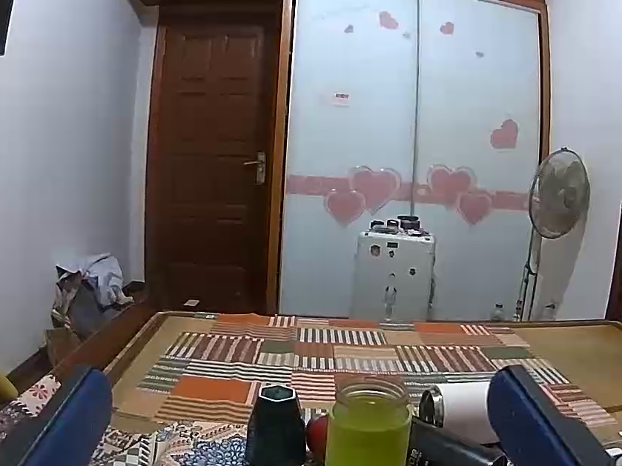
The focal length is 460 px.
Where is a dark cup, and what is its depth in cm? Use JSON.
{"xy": [277, 425], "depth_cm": 47.5}
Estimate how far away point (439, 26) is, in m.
2.278
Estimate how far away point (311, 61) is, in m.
2.327
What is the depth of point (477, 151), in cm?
237.0
